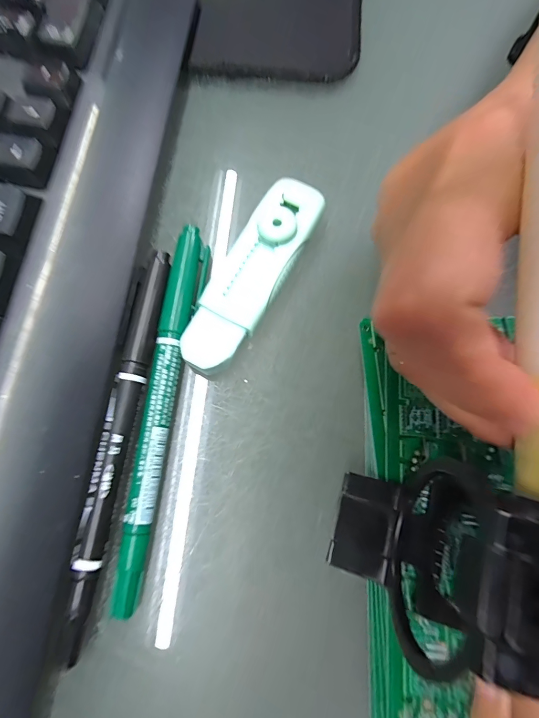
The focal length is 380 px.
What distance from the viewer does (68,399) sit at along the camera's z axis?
127mm

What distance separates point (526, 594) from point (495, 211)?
8.5cm

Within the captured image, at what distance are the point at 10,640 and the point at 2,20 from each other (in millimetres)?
223

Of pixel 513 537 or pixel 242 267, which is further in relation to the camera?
pixel 242 267

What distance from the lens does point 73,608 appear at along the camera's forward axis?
0.12m

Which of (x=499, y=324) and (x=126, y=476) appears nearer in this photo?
(x=499, y=324)

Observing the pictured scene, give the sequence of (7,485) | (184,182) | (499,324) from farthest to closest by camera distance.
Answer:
(184,182) > (7,485) > (499,324)

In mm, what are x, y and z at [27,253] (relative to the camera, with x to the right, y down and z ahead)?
(-88, -38, 130)

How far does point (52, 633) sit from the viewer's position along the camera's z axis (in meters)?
0.12

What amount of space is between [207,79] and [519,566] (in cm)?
23.2

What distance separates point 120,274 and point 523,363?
5.27 inches

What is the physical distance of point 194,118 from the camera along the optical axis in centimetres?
17.9

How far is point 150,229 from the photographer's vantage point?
0.16 meters

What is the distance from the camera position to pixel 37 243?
132 millimetres

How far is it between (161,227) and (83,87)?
0.217 feet

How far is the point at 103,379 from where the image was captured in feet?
0.44

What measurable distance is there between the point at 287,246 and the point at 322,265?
0.078 ft

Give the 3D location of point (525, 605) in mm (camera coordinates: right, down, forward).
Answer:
(56, 54, 89)

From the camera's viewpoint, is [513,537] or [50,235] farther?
[50,235]

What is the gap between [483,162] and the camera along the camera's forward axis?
80 mm

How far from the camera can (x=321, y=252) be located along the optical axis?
0.541 feet

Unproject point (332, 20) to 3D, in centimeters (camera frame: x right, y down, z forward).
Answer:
(3.3, -18.6, 19.7)

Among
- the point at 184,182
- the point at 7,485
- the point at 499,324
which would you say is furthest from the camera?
the point at 184,182
